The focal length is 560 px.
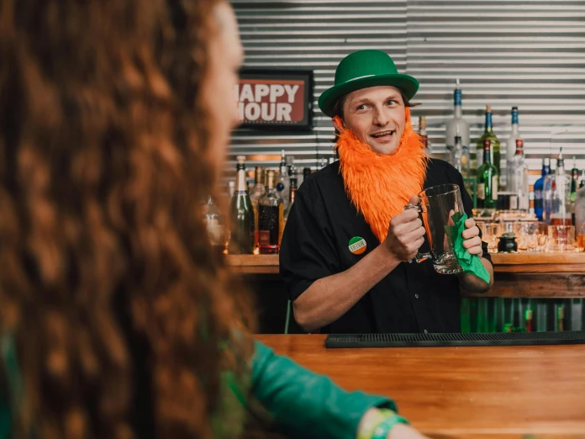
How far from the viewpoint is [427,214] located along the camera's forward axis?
1440 millimetres

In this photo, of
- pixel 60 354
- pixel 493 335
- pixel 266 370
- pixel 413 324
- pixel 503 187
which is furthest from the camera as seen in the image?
pixel 503 187

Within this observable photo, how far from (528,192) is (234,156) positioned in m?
1.61

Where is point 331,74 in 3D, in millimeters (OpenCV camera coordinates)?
(218, -810, 3153)

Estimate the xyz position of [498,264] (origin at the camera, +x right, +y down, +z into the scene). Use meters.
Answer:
(0.88, 0.19, 2.40)

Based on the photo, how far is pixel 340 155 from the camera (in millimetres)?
2072

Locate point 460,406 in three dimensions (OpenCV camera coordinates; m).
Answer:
(0.26, 0.29, 0.88)

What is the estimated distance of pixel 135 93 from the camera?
51 centimetres

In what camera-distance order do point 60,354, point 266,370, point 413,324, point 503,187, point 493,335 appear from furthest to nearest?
point 503,187 > point 413,324 > point 493,335 > point 266,370 > point 60,354

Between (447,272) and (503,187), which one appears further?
(503,187)

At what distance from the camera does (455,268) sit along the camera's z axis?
4.77 feet

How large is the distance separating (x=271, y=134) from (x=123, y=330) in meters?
2.74

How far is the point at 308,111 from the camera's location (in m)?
3.12

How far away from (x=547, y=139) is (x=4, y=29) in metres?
3.12

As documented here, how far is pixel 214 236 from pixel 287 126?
2.56 m

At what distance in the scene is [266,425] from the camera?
2.37ft

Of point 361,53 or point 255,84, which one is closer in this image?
point 361,53

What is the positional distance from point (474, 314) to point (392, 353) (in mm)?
1709

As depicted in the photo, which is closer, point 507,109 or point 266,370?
point 266,370

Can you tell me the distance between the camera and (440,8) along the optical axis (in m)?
3.15

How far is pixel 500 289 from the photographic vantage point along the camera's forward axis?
244cm

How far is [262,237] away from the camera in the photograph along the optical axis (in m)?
2.68

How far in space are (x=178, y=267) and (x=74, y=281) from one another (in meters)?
0.09
